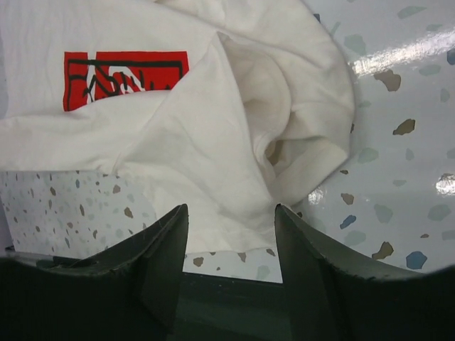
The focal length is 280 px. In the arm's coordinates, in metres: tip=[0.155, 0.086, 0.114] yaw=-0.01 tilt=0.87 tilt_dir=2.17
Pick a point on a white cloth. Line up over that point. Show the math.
White cloth: at (249, 133)
Going straight down, the gripper lands at: (305, 173)
Error right in the image ~ -0.029 m
Error up in the image ~ 0.037 m
Image right, in the arm's axes = (cos(yaw), sin(yaw)) = (cos(-0.01), sin(-0.01)) = (1.000, -0.010)
Image up, in the arm's axes = (-sin(yaw), cos(yaw)) = (0.010, 1.000)
Move = error right * image right + error up * image up = -0.029 * (1.000, -0.010) + 0.037 * (0.010, 1.000) = (-0.029, 0.037) m
New position = tip + move = (0.155, 0.086) + (-0.029, 0.037) = (0.126, 0.123) m
Distance to move = sqrt((-0.029)**2 + 0.037**2) = 0.047 m
Already lined up (within 0.02 m)? 0.047 >= 0.02, so no
